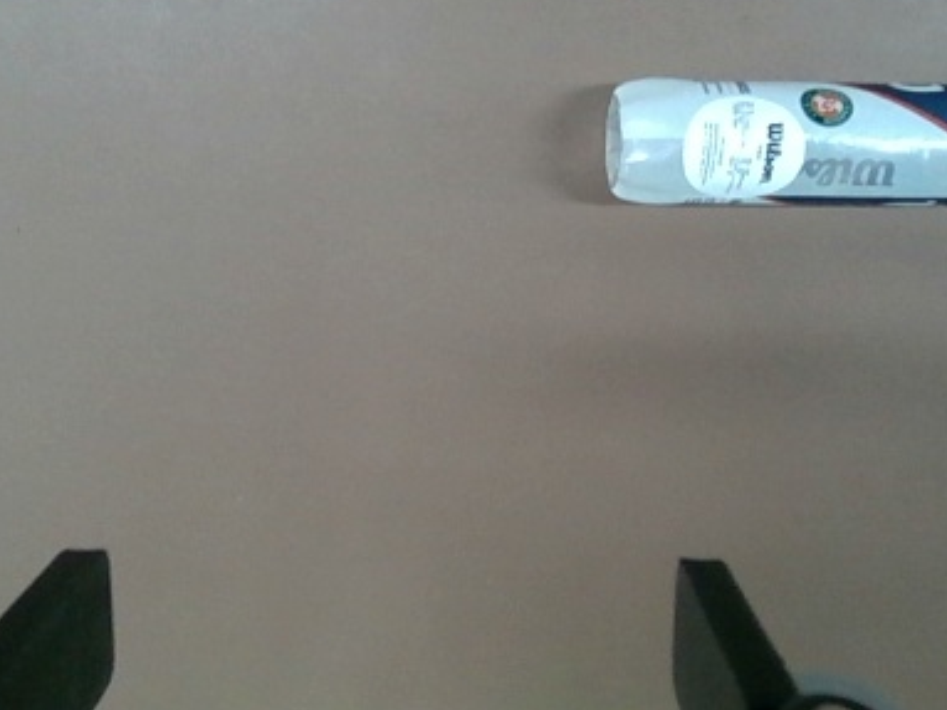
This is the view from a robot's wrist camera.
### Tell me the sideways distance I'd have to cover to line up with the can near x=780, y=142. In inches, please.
right by 7.7 inches

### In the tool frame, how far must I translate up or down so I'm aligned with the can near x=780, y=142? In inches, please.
up by 3.5 inches

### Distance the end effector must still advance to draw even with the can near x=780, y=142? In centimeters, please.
39.3 centimeters

